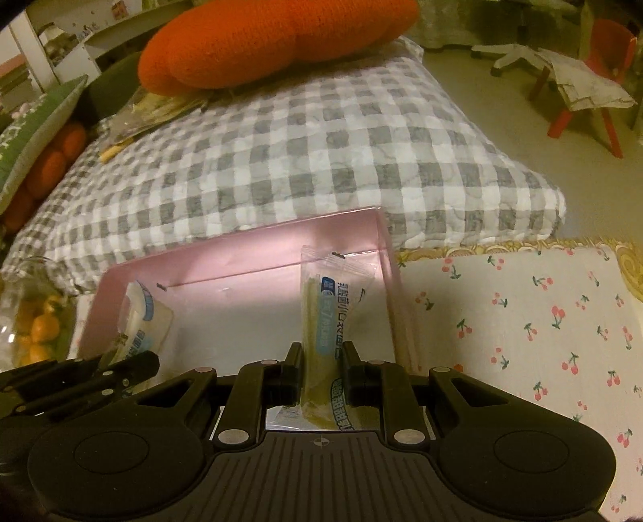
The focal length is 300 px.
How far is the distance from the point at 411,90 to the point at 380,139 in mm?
91

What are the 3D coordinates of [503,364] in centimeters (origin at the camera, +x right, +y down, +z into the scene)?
(11.4, 5.5, 15.8)

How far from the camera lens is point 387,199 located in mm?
200

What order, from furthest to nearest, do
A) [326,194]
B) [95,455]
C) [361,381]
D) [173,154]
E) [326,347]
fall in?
[173,154] > [326,194] > [326,347] > [361,381] > [95,455]

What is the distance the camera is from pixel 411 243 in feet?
0.709

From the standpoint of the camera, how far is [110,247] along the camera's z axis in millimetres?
250

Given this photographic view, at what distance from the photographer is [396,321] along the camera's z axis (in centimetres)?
17.5

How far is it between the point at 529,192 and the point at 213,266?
10.25 inches

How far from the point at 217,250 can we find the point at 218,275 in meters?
0.029

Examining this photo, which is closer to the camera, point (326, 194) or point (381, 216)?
point (381, 216)

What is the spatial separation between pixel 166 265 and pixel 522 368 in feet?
0.919

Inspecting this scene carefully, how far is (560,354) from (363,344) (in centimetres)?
13.8

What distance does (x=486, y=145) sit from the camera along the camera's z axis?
0.646ft

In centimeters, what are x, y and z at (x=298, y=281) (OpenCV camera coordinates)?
(-1.8, 0.4, 22.5)

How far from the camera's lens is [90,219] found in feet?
0.830

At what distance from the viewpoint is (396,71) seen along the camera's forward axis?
10.49 inches

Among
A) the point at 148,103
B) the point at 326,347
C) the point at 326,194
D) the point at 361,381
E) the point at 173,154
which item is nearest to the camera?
the point at 361,381

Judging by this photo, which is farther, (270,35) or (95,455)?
(270,35)

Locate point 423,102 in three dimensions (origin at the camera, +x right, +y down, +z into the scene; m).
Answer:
(0.088, -0.151, 0.218)

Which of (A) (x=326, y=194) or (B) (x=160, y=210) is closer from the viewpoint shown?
(A) (x=326, y=194)

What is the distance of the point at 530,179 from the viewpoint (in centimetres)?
18.8

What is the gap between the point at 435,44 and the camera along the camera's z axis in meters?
1.244

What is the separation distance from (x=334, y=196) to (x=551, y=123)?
1.130m
